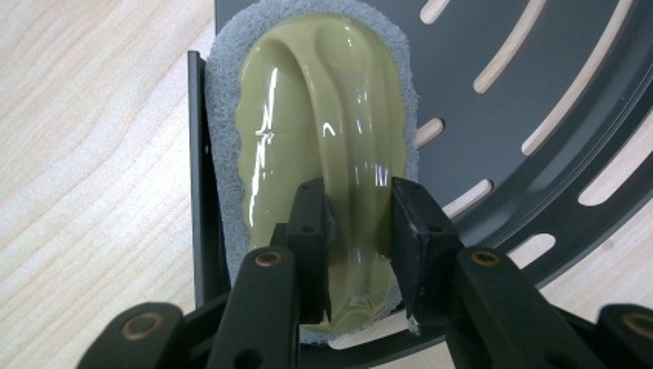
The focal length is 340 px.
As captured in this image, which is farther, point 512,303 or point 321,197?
point 321,197

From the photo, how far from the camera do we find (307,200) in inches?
3.48

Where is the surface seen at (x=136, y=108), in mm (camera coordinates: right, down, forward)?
(-82, -33, 142)

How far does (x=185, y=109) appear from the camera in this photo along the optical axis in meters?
0.145

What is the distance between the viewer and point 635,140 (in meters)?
0.170

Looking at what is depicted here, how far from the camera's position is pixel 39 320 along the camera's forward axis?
15.6 cm

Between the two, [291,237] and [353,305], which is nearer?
[291,237]

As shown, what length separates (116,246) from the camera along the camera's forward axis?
15.3cm

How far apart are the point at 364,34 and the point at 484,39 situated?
0.086 meters

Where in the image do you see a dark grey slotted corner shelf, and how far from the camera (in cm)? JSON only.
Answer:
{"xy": [539, 69], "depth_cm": 15.7}

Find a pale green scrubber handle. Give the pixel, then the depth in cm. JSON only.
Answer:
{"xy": [324, 131], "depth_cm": 9.3}

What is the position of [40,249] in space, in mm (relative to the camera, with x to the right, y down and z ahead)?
(-129, 29, 150)

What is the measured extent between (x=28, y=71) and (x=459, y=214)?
0.658 feet

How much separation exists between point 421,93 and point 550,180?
8.1 cm

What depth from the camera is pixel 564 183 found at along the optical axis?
0.168 m

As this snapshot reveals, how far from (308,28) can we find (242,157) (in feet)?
0.151

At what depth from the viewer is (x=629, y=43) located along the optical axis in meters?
0.159

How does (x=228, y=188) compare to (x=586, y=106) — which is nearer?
(x=228, y=188)

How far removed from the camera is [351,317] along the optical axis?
0.107 m
